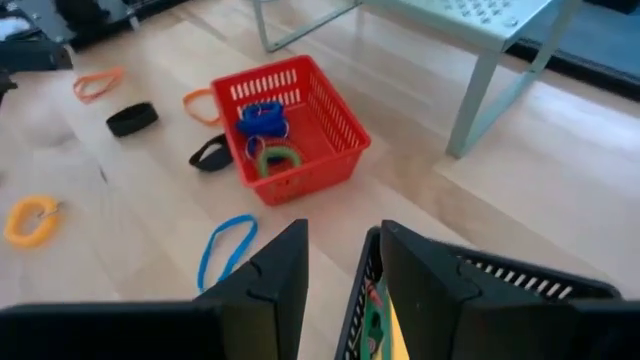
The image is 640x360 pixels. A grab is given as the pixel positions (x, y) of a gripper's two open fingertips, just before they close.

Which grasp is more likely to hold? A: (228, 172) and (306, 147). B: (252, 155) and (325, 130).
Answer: A

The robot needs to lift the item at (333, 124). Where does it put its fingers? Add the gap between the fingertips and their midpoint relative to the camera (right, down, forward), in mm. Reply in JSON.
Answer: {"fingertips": [[230, 167], [297, 131]], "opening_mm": 82, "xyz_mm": [-56, -31, 341]}

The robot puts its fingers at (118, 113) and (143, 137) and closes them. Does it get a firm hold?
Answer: Yes

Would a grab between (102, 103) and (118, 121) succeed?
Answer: No

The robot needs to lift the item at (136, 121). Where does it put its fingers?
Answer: [[101, 135], [167, 110]]

